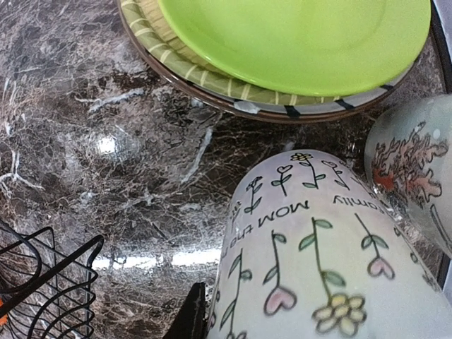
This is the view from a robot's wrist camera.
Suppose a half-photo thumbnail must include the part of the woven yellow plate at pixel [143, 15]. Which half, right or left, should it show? left
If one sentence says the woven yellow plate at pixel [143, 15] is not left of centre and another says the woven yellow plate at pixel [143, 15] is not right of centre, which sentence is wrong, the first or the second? the first
